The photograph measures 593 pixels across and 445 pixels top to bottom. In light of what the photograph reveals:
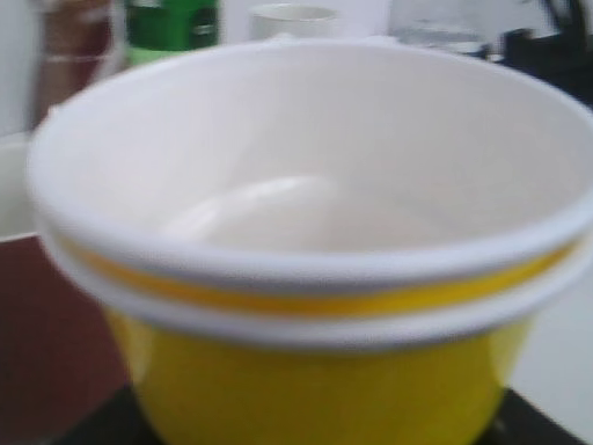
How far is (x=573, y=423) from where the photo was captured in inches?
8.71

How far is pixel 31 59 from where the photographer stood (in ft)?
1.476

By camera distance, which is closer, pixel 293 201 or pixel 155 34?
pixel 293 201

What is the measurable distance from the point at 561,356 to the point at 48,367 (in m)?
0.208

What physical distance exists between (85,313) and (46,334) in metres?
0.013

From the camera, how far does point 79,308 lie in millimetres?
183

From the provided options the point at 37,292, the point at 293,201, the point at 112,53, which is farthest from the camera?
the point at 112,53

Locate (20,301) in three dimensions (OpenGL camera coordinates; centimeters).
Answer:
(-8.3, -2.4, -17.4)

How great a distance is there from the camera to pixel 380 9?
80.1cm

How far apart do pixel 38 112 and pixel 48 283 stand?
147 millimetres

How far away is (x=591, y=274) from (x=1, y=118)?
16.73 inches

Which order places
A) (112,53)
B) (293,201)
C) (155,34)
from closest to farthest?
1. (293,201)
2. (112,53)
3. (155,34)

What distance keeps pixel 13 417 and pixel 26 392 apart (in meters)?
0.013

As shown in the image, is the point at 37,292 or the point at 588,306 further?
the point at 588,306

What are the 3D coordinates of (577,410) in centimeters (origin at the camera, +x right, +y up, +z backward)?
(11.0, -7.4, -22.6)

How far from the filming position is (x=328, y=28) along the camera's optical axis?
18.88 inches

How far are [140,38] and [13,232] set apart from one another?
15.8 cm

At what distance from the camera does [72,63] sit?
10.42 inches

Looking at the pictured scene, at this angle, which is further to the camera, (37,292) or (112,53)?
(112,53)

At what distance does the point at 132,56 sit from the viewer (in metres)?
0.336

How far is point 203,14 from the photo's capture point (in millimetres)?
331

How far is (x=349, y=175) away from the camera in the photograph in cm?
11.1

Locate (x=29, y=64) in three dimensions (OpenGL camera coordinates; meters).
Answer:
(-0.209, 0.124, -0.450)
